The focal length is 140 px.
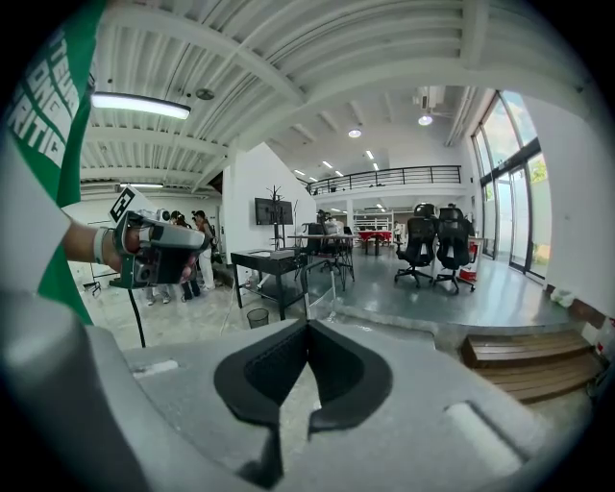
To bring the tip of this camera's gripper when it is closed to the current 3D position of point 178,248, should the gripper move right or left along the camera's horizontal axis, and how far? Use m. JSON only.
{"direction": "left", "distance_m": 0.164}

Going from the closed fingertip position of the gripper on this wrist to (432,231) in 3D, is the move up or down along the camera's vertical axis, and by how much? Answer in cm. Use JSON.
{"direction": "up", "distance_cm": 32.2}

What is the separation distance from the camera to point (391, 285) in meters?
1.983

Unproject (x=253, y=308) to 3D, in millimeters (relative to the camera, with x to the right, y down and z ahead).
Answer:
(-841, 893, 2043)

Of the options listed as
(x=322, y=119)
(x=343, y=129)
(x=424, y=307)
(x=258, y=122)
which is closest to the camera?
(x=424, y=307)

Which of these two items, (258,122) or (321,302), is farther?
(258,122)

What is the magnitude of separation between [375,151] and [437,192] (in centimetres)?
359.5

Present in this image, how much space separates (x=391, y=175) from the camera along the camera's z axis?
5.821 meters

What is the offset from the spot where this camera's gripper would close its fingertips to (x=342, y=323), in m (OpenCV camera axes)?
(0.358, 0.710, 1.297)

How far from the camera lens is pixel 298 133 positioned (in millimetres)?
5949

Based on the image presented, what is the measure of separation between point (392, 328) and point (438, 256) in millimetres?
1368

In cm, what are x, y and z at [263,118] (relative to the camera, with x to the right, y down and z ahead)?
(-67.6, -197.5, 169.9)

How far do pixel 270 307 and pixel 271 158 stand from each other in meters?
4.041

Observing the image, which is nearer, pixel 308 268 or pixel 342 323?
pixel 308 268

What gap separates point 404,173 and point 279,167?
5.390 meters

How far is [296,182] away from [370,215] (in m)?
4.215

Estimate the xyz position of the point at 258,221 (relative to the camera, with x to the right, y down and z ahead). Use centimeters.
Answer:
(-126.4, -71.0, 348.2)

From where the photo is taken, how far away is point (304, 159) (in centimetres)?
749.6

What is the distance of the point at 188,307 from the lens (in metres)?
1.927

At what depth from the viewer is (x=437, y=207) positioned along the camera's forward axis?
19.872 feet

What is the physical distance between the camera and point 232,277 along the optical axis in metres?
2.668

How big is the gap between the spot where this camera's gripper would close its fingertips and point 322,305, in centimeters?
125.8

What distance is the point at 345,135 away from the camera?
604.6 centimetres

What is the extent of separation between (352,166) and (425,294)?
753.6 cm

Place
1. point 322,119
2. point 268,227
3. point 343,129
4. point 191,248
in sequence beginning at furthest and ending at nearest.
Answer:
point 343,129 > point 322,119 > point 268,227 > point 191,248

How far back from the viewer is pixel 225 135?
6.640ft

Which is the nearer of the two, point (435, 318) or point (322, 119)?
point (435, 318)
